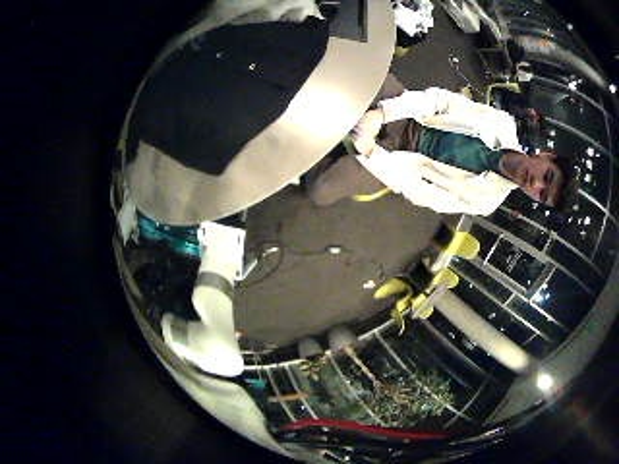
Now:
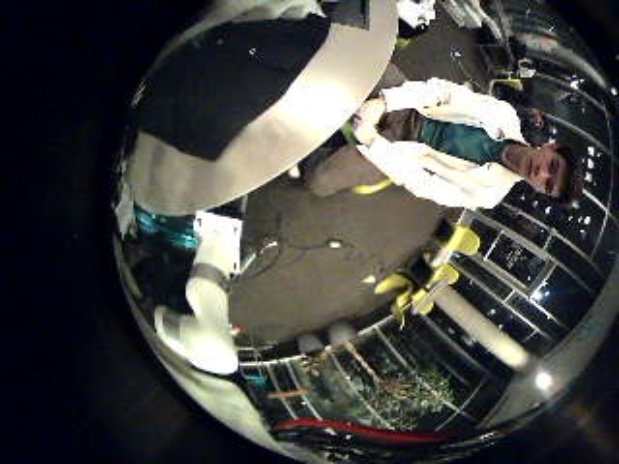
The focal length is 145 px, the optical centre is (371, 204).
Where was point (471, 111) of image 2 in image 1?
[468, 121]
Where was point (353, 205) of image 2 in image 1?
[352, 213]
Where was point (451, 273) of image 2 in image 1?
[451, 277]
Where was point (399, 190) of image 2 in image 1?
[397, 198]
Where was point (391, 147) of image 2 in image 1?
[390, 157]
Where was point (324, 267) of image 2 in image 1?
[324, 273]
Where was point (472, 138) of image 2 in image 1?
[470, 147]
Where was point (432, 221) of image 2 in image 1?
[432, 226]
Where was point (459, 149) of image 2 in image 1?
[456, 159]
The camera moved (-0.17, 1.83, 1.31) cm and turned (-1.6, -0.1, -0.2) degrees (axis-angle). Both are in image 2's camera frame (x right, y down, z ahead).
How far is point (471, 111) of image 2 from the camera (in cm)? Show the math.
Match in image 1: (468, 121)
Lens distortion: too large to triangulate
Depth ≈ 41.1 cm
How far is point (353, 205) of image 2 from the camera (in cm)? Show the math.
Match in image 1: (352, 213)
Lens distortion: small
With the camera's turn undone = (352, 213) rotated by (1.6, 0.1, 0.2) degrees = (352, 209)
Parallax in y = 209 - 205 = 4 px, too small to triangulate
Depth ≈ 133.1 cm
